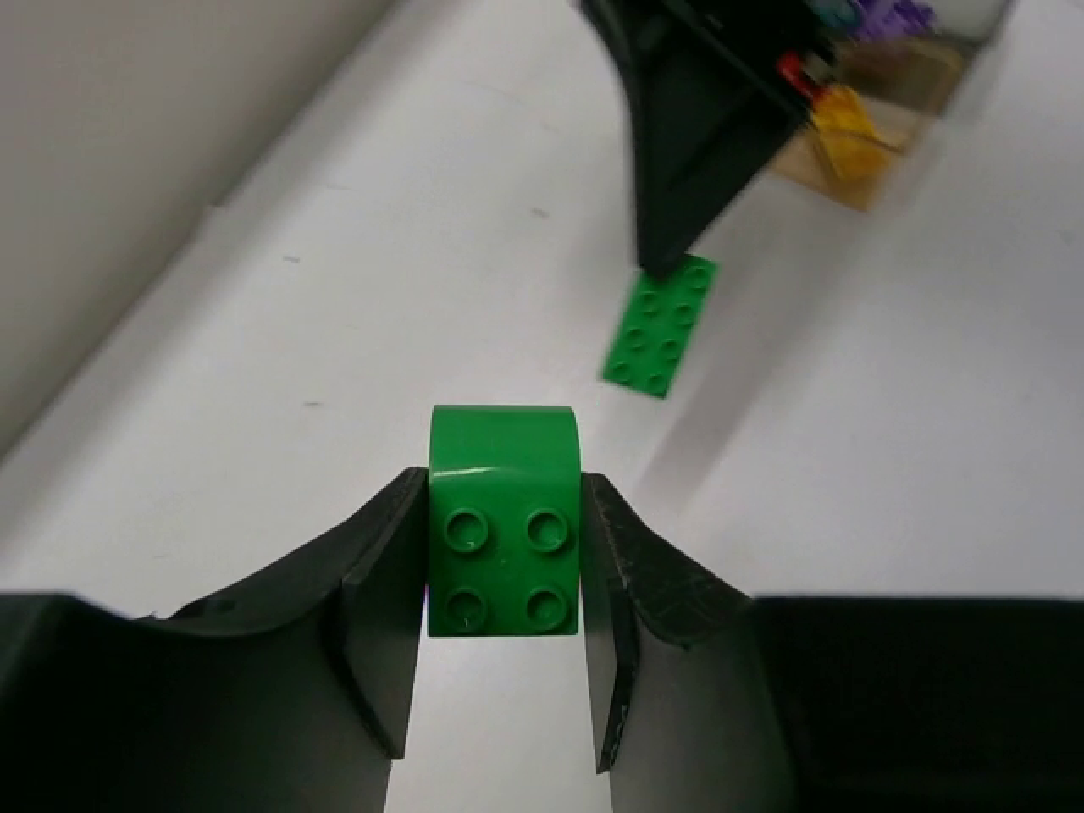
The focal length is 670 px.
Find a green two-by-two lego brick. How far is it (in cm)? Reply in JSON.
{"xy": [503, 529], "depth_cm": 13.4}
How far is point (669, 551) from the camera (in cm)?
9.7
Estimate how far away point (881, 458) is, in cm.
39.0
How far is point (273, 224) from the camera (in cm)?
49.8
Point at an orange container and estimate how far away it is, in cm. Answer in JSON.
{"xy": [856, 153], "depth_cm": 42.8}
